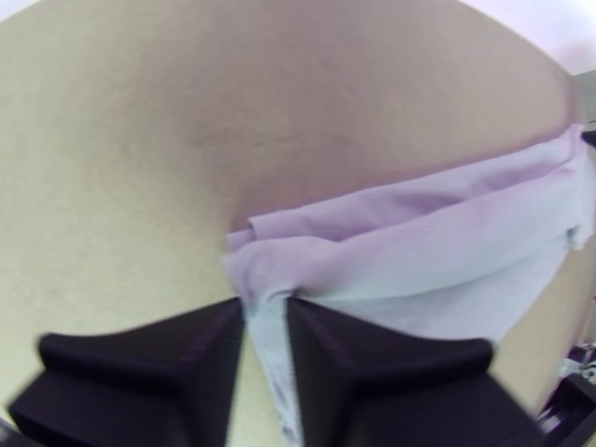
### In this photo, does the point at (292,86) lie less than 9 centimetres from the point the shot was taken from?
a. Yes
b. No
b.

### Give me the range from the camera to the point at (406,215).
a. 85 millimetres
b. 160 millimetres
b.

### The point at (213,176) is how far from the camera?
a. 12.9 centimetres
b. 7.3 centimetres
a.

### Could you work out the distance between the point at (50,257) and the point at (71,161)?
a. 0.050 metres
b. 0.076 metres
a.

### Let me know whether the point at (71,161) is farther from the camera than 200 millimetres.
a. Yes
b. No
b.

